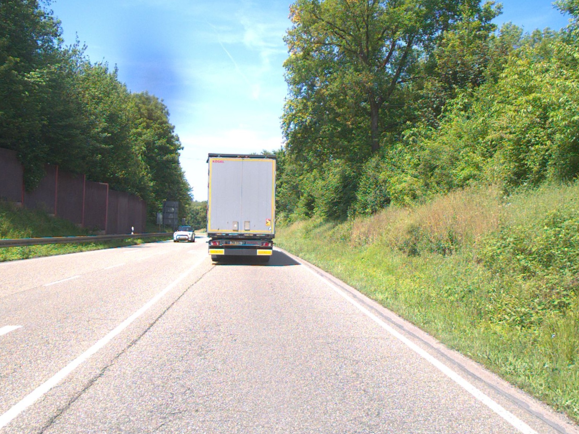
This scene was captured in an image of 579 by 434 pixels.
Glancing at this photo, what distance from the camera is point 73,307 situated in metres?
11.5

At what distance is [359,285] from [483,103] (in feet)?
46.3

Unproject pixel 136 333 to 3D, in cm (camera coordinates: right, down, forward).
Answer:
(-211, 154, 897)

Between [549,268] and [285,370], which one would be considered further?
[549,268]

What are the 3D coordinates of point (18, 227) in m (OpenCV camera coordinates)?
(-14.10, 0.51, 33.53)

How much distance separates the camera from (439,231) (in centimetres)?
1833

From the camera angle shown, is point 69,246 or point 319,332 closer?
point 319,332

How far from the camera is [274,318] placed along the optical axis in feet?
35.1

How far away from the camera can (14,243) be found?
88.6 feet

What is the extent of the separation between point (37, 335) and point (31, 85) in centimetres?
3197

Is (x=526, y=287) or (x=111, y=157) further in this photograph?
(x=111, y=157)

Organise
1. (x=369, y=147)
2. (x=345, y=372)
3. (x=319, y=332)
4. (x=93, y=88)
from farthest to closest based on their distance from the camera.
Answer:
(x=93, y=88)
(x=369, y=147)
(x=319, y=332)
(x=345, y=372)

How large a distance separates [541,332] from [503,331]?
763 mm

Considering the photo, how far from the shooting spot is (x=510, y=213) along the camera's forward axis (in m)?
14.5

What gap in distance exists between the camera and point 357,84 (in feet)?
131

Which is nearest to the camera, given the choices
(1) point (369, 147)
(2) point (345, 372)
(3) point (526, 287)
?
(2) point (345, 372)

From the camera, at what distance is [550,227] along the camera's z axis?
11.4 metres

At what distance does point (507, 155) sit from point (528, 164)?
0.85m

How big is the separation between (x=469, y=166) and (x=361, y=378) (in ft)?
56.5

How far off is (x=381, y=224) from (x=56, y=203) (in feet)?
84.6

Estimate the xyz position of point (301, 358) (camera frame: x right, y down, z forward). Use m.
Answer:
(0.14, 1.56, 7.51)

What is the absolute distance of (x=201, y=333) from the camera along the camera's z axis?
9120 mm

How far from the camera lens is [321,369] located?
705 centimetres
